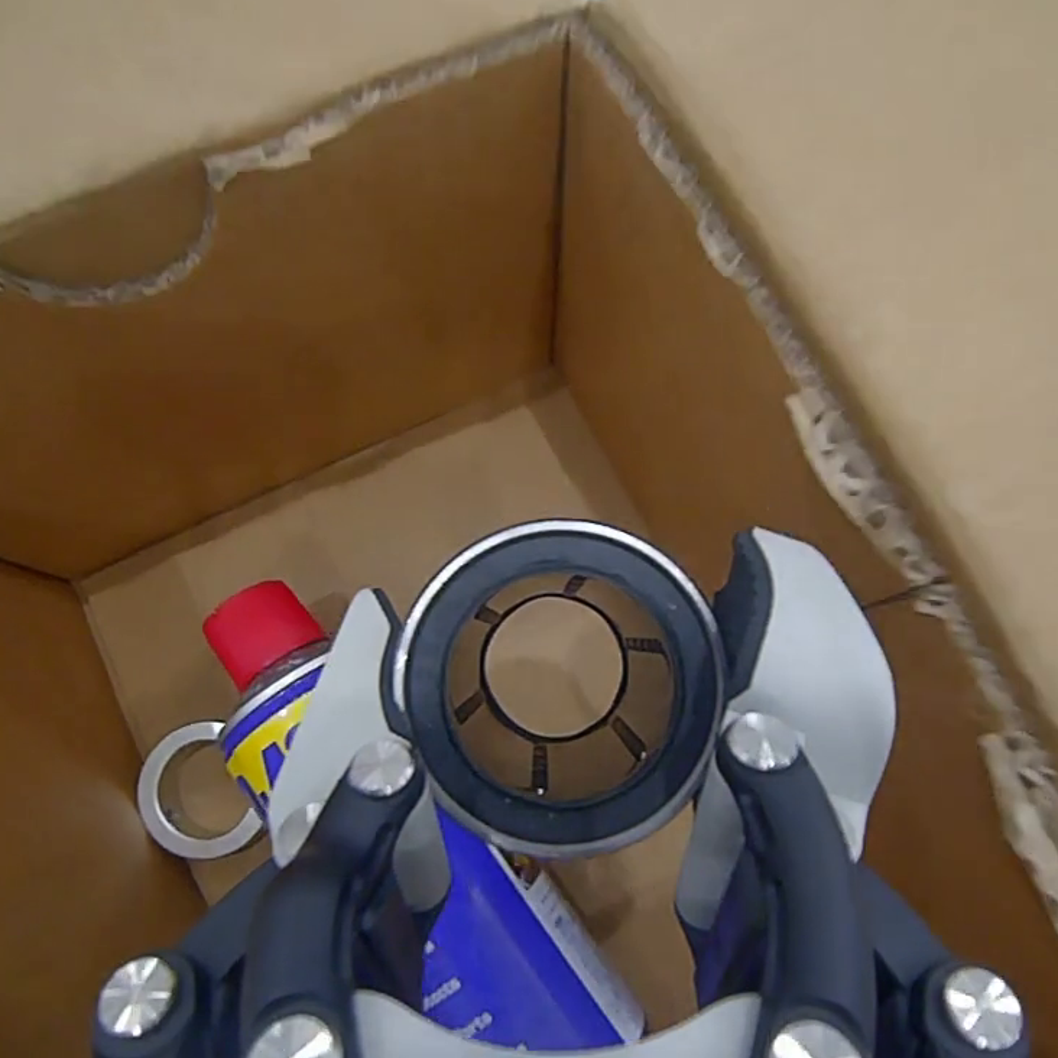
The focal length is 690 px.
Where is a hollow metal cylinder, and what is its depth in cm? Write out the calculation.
Location: (560, 810)
Edge pixels: (442, 569), (681, 808)
Span in pixels = √((681 - 442)² + (808 - 569)²) = 338 px
Real span ≈ 5.0 cm
Depth = focal length × real span / span in pixels = 690 × 5.0 / 338 = 10.2 cm
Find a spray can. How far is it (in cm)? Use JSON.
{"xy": [271, 685], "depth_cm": 20.9}
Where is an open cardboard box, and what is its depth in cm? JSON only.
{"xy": [257, 334], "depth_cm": 19.3}
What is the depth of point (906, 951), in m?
0.074
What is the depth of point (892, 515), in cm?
13.3
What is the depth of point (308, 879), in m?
0.077
